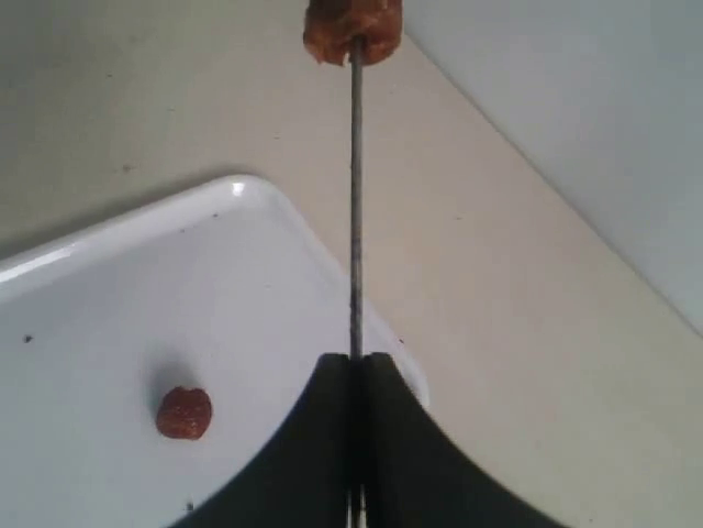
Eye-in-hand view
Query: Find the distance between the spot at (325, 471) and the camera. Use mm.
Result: 72 mm
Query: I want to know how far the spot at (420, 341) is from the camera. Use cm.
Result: 31.9 cm
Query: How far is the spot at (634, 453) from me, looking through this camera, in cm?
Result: 30.9 cm
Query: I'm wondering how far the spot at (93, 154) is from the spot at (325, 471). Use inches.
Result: 12.7 in
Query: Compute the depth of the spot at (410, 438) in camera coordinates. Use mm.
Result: 80 mm
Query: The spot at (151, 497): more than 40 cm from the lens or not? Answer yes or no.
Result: no
